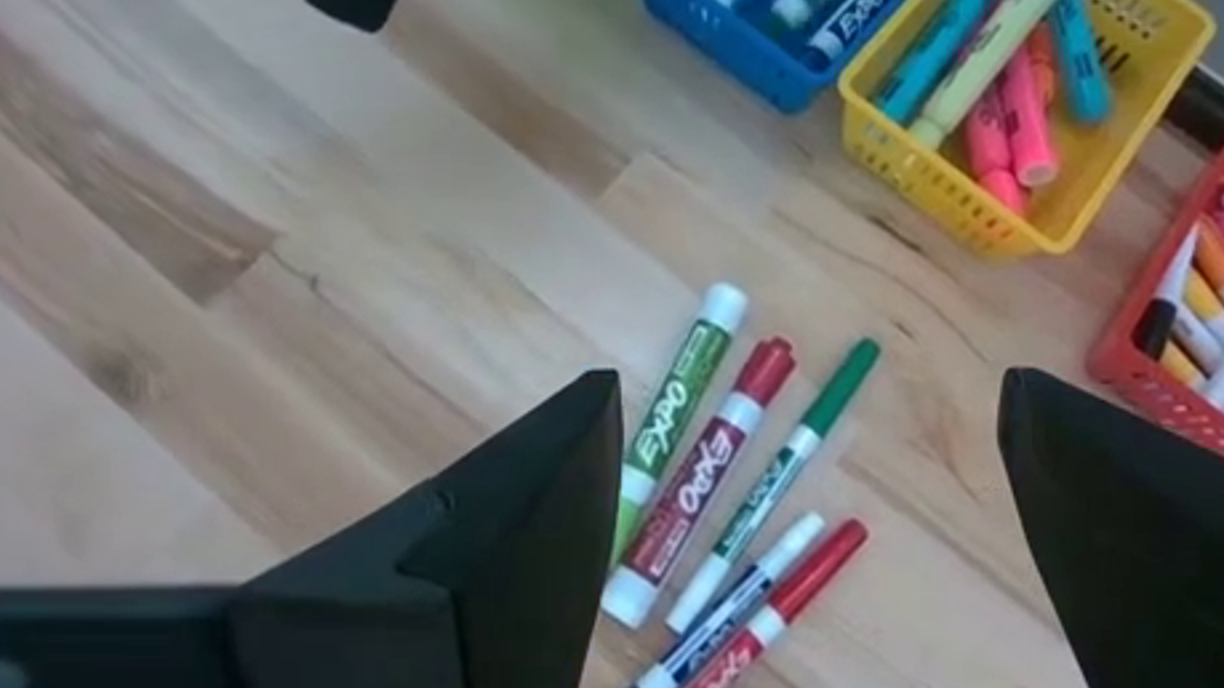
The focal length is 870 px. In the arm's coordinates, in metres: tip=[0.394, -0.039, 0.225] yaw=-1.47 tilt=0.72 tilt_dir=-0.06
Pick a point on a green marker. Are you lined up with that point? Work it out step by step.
Green marker: at (838, 393)
Where the gripper would land if lowered vertically: (675, 511)
Error right in the picture ≈ 0.065 m
Error up in the picture ≈ 0.048 m
Picture right, in the arm's axes = (cos(yaw), sin(yaw)) = (cos(-1.47), sin(-1.47)) = (0.101, -0.995)
Picture up, in the arm's axes = (-sin(yaw), cos(yaw)) = (0.995, 0.101)
Move = error right · picture right + error up · picture up = 0.065 · (0.101, -0.995) + 0.048 · (0.995, 0.101) = (0.054, -0.060) m
New position = tip + move = (0.394, -0.039) + (0.054, -0.060) = (0.448, -0.099) m
Distance to move = √(0.054² + (-0.060)²) = 0.081 m
Lined up (within 0.02 m)? 0.081 ≥ 0.02, so no
